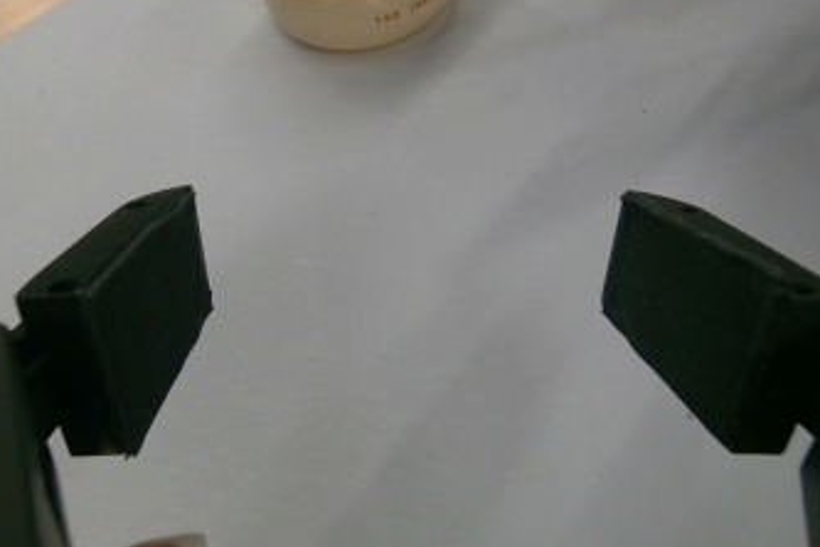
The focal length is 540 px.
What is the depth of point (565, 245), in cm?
20.0
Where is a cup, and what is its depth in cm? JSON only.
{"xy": [363, 6], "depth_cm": 24.1}
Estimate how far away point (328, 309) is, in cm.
20.2
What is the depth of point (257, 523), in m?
0.168
